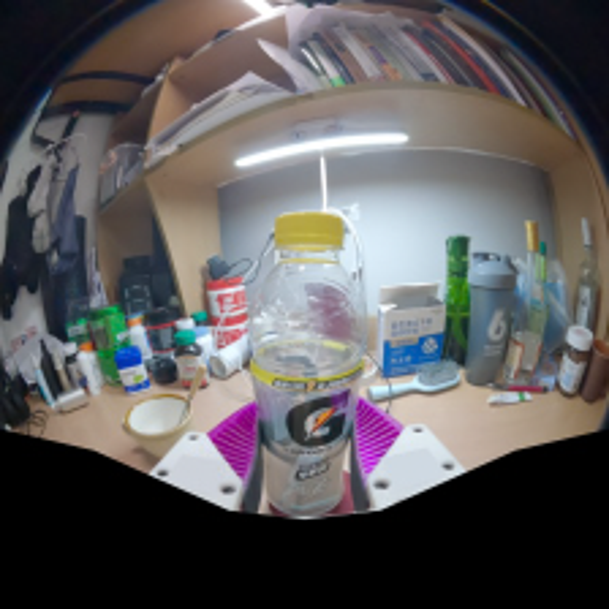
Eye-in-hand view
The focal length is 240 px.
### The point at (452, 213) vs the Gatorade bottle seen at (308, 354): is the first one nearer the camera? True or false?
False

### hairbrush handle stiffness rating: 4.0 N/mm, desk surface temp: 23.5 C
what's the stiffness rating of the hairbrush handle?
The hairbrush handle's stiffness rating is 4.0 N/mm.

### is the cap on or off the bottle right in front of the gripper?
The cap is on.

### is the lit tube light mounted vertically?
No, it runs roughly horizontally under the shelf.

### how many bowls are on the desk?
There is one bowl on the desk.

